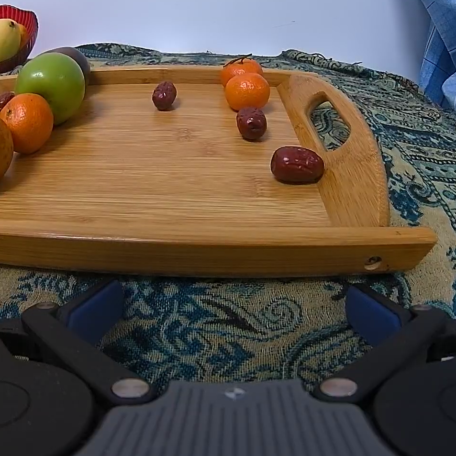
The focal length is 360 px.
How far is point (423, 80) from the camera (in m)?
0.631
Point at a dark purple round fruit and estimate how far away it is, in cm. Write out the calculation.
Position in the image: (252, 120)
Edges: (237, 123), (266, 123)
Span in the image = 266 - 237 = 29 px
Real span ~ 2.0 cm
Depth = focal length * real span / span in the image = 360 * 2.0 / 29 = 24.8 cm
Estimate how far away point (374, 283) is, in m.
0.161
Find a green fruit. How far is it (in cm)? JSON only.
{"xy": [52, 74], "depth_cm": 22.4}
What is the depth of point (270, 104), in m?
0.307
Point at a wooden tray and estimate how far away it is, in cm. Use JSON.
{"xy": [132, 187], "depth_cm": 19.5}
